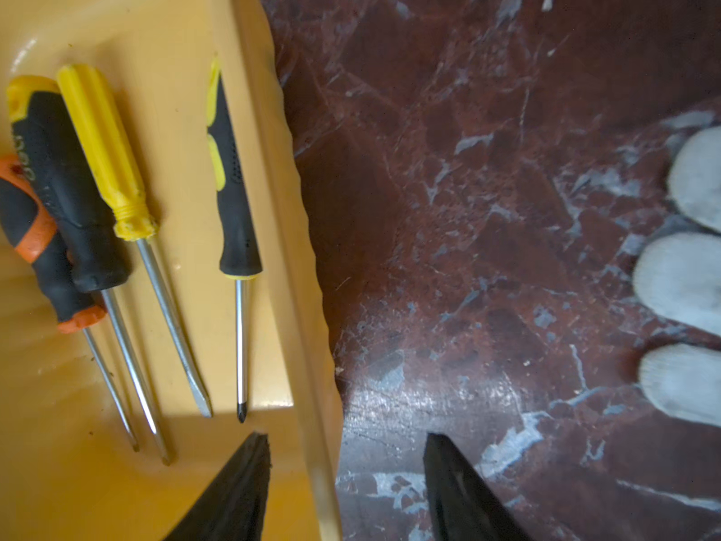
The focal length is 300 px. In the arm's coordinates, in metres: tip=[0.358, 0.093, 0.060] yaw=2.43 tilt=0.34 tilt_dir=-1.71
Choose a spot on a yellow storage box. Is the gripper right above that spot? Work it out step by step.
Yellow storage box: pixel (166, 47)
Where the gripper would land: (348, 444)
Gap right in the picture ≈ -0.093 m
Gap up in the picture ≈ 0.134 m
Picture right, in the arm's axes = (cos(yaw), sin(yaw)) = (cos(2.43), sin(2.43)) = (-0.757, 0.653)
Picture up, in the arm's axes = (-sin(yaw), cos(yaw)) = (-0.653, -0.757)
Move = gap right × picture right + gap up × picture up = -0.093 × (-0.757, 0.653) + 0.134 × (-0.653, -0.757) = (-0.017, -0.162) m
New position = tip + move = (0.358, 0.093) + (-0.017, -0.162) = (0.341, -0.069) m
Distance to move = √((-0.017)² + (-0.162)²) = 0.163 m
Lined up (within 0.02 m)? 0.163 ≥ 0.02, so no
